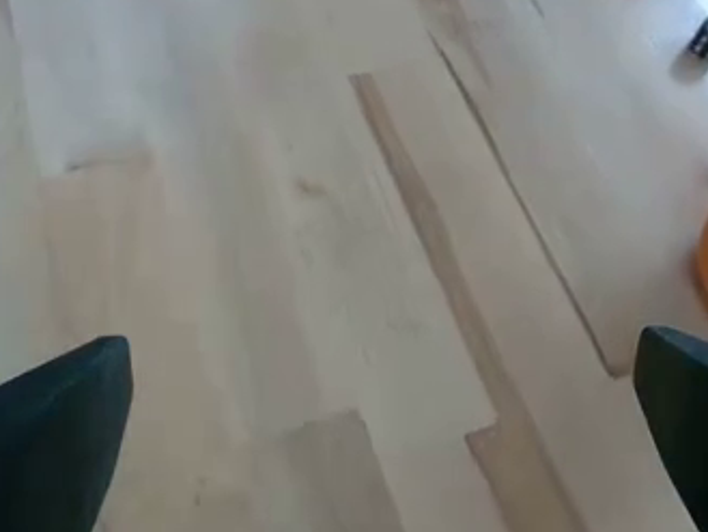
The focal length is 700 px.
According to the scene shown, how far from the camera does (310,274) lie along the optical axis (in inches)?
10.18

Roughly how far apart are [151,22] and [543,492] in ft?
0.814

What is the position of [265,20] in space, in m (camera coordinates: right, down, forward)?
(-0.040, -0.110, 0.311)

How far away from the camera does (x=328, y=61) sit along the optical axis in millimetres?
303

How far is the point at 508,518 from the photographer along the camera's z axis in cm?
22.7

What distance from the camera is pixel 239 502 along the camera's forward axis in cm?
22.2

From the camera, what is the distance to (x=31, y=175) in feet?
0.878

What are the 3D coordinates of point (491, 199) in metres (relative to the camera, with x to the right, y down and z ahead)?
(0.054, -0.027, 0.278)

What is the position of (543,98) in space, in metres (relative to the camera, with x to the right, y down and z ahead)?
(0.081, -0.073, 0.303)

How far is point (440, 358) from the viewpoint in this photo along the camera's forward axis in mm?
248

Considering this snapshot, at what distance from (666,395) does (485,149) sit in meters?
0.199

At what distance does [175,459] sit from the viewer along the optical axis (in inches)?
8.91

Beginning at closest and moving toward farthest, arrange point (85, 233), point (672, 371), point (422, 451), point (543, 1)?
point (672, 371) < point (422, 451) < point (85, 233) < point (543, 1)

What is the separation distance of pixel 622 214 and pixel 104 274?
0.201 m

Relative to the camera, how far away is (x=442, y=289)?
26.0cm

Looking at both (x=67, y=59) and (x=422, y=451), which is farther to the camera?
(x=67, y=59)

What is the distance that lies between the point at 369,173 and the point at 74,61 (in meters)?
0.136

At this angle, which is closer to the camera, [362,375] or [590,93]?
[362,375]

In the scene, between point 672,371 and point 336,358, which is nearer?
point 672,371

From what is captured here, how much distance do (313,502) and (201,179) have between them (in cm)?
12.8

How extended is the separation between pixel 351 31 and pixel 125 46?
0.099m

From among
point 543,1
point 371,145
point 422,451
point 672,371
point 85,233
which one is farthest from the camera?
point 543,1

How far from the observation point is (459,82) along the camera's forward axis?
302 mm
